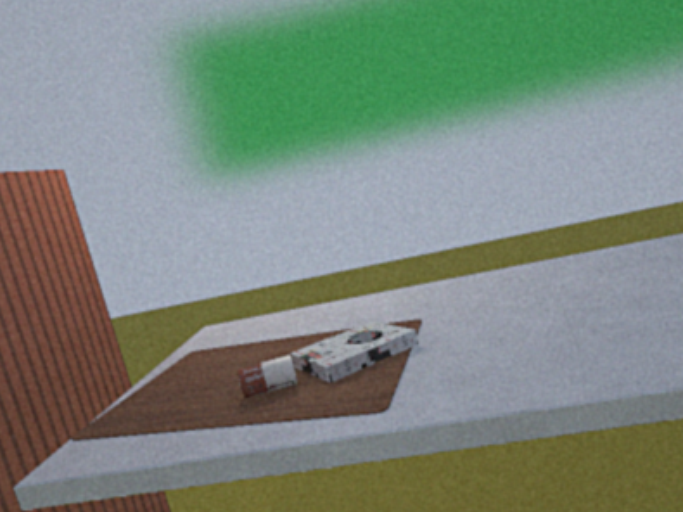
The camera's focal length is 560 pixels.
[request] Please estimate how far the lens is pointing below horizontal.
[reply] approx. 8 deg
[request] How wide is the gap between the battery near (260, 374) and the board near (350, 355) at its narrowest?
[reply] approx. 1.7 cm
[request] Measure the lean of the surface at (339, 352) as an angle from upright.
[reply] approx. 87 deg
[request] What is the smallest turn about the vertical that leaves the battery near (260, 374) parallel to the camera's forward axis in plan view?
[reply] approx. 81 deg
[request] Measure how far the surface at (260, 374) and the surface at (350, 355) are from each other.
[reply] approx. 10.2 cm
